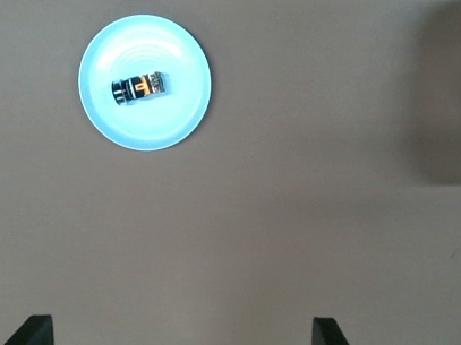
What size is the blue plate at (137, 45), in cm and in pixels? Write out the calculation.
Physical span ≈ 18.6 cm
Opposite edges: (144, 15), (144, 149)
Apparent span = 149 - 15 = 134 px
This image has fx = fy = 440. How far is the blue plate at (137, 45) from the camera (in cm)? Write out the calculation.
Distance = focal length × physical span / apparent span = 440 × 18.6 / 134 = 61.1 cm
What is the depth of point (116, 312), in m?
0.71
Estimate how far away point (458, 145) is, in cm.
62.8
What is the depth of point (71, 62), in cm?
62.6
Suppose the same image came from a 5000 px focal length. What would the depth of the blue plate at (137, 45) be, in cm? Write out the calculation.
Distance = focal length × physical span / apparent span = 5000 × 18.6 / 134 = 694.0 cm
